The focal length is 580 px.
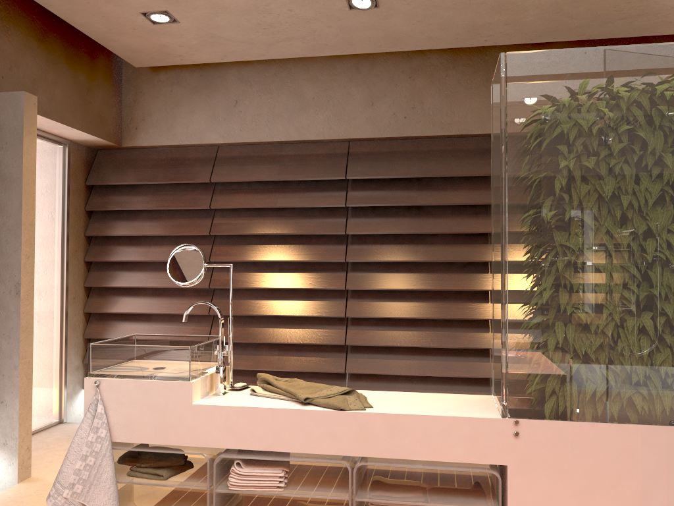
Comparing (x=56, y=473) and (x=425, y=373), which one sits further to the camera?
(x=425, y=373)

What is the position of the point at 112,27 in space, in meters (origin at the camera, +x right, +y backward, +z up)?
(-1.31, -3.42, 1.32)

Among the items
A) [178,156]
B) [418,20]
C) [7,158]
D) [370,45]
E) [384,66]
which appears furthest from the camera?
[178,156]

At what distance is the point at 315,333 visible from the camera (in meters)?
4.04

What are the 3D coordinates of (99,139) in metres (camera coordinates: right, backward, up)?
(-1.68, -4.13, 0.80)

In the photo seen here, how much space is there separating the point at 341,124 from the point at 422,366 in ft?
5.75

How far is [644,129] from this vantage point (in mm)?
1844

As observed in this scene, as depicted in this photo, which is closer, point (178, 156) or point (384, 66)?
point (384, 66)

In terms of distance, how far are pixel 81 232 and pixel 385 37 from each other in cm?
258

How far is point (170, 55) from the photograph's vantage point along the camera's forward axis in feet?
12.7

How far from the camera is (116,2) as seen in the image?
311 centimetres

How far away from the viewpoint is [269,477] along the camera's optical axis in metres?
2.04

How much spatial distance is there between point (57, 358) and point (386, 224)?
2.48 meters

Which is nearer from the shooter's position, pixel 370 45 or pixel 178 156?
pixel 370 45

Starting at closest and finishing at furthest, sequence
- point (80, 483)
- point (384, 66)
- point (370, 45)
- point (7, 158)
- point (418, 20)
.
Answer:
point (80, 483) < point (7, 158) < point (418, 20) < point (370, 45) < point (384, 66)

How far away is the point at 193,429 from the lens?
2083mm

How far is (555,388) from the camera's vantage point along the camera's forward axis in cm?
187

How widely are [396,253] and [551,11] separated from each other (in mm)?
1710

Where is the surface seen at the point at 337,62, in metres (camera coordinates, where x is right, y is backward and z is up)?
(0.00, -4.11, 1.34)

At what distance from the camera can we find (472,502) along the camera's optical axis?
195cm

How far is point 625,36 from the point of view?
11.6 ft

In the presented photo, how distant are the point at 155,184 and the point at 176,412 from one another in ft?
8.62

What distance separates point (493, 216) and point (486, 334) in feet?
6.05
